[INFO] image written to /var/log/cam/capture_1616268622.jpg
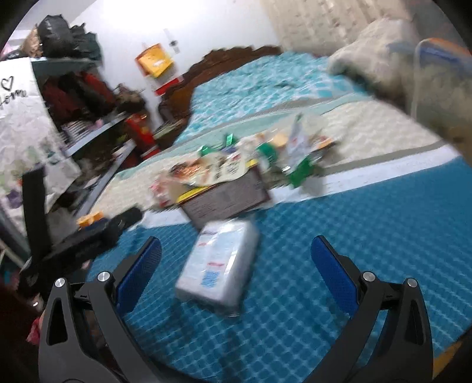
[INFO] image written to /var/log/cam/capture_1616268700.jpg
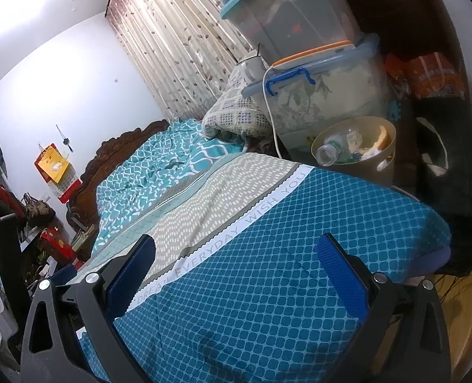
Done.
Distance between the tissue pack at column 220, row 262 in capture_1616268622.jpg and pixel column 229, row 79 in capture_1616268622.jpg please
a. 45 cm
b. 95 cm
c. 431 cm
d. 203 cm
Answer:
d
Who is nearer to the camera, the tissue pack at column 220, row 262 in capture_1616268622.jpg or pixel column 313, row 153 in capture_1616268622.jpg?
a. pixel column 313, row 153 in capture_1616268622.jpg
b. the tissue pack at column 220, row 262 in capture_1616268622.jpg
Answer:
b
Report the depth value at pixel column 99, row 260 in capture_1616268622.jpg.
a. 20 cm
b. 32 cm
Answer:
b
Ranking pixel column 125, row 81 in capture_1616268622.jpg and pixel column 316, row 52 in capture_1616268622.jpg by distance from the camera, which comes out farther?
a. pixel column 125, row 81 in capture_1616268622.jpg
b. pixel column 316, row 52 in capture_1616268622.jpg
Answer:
a
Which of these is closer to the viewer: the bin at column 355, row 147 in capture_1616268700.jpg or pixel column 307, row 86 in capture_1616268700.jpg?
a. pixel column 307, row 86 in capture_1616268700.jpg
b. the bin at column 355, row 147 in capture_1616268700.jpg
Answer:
b
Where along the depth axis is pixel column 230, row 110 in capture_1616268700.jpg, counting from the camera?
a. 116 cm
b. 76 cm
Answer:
b
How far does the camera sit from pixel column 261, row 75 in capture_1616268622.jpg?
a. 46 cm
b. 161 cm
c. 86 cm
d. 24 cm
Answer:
b
